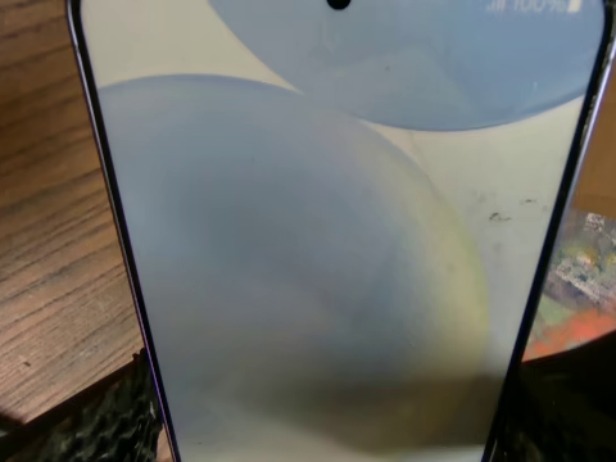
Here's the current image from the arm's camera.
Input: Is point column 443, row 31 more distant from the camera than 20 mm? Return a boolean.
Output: true
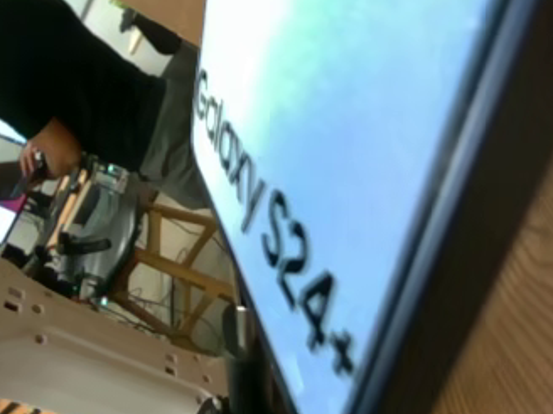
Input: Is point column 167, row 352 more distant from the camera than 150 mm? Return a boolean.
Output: true
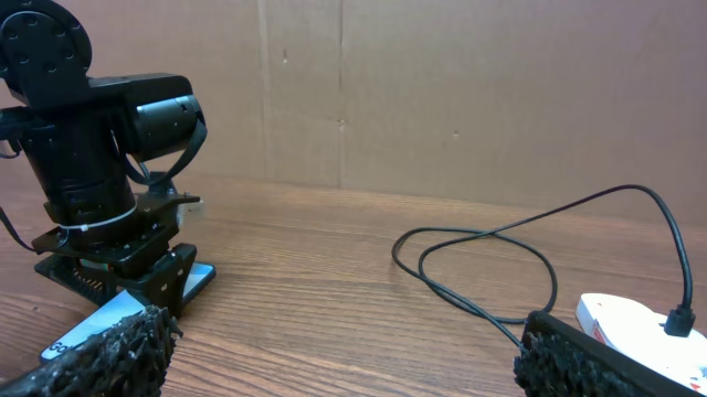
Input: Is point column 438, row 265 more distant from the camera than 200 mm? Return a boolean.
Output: true
